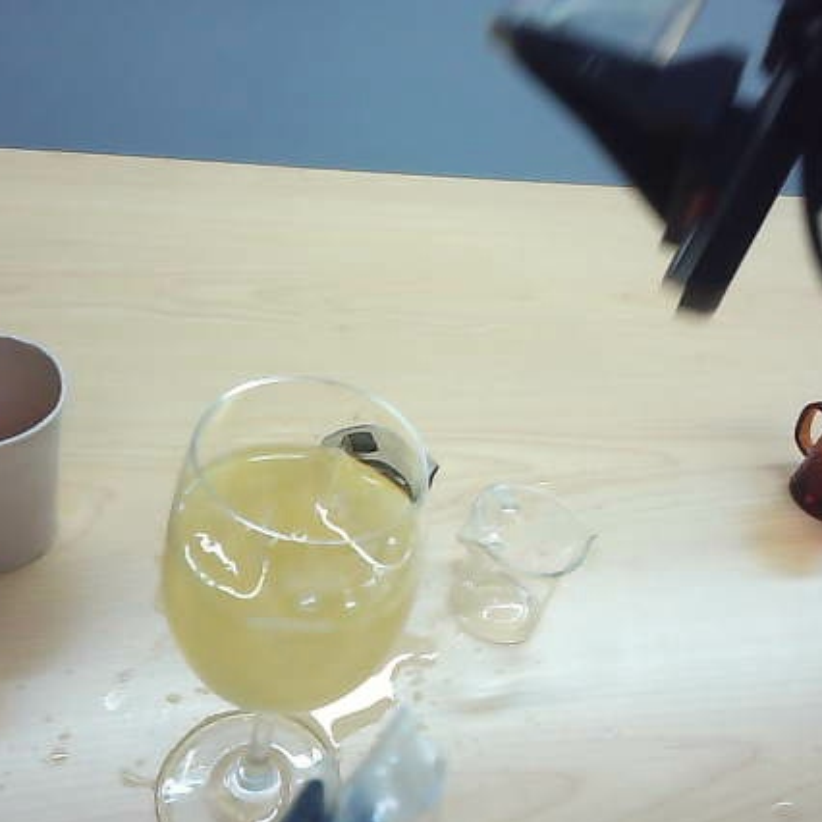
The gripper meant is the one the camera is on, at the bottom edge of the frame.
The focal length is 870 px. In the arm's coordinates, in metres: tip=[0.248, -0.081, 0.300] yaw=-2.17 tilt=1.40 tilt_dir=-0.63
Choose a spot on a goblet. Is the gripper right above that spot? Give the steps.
Goblet: at (290, 558)
Spot straight below the gripper: below the picture
Offset right in the picture ≈ -0.014 m
Offset up in the picture ≈ 0.121 m
Picture right, in the arm's axes = (cos(yaw), sin(yaw)) = (cos(-2.17), sin(-2.17)) = (-0.564, -0.826)
Picture up, in the arm's axes = (-sin(yaw), cos(yaw)) = (0.826, -0.564)
Move = offset right × picture right + offset up × picture up = -0.014 × (-0.564, -0.826) + 0.121 × (0.826, -0.564) = (0.108, -0.057) m
New position = tip + move = (0.248, -0.081) + (0.108, -0.057) = (0.356, -0.138) m
Distance to move = √(0.108² + (-0.057)²) = 0.122 m
Lined up (within 0.02 m)? 0.122 ≥ 0.02, so no
